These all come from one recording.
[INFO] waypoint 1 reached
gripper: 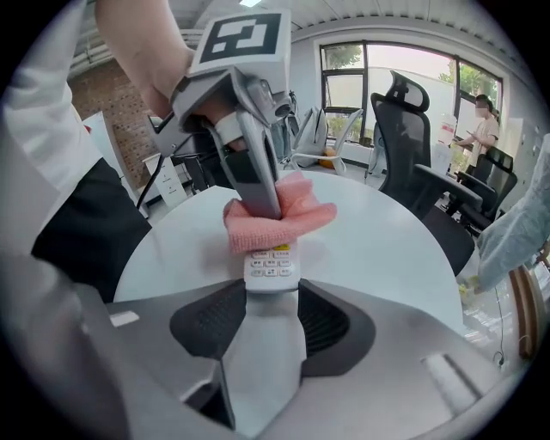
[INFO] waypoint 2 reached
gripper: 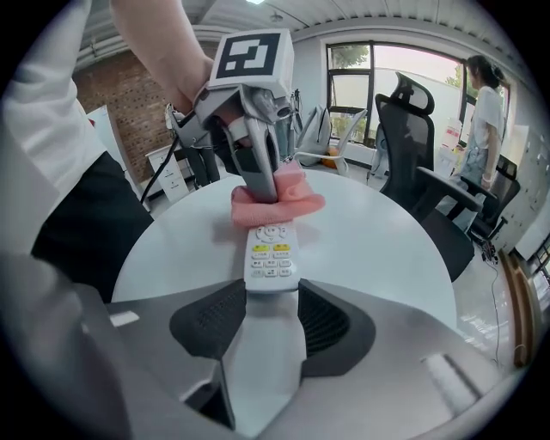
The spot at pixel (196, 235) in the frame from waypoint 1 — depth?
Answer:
roughly 18.6 centimetres
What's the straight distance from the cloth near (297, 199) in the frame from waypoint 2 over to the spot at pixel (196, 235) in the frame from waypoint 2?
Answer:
roughly 15.7 centimetres
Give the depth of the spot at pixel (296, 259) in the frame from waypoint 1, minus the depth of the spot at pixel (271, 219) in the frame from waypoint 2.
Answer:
-2.8 centimetres
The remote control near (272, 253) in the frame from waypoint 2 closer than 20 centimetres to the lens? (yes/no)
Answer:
yes
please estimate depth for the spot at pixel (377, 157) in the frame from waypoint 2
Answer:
roughly 165.4 centimetres
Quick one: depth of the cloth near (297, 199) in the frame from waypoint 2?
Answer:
roughly 14.8 centimetres
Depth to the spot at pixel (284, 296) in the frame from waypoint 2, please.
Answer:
roughly 11.3 centimetres
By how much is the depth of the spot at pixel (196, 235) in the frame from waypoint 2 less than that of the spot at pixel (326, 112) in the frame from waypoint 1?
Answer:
207.0 centimetres
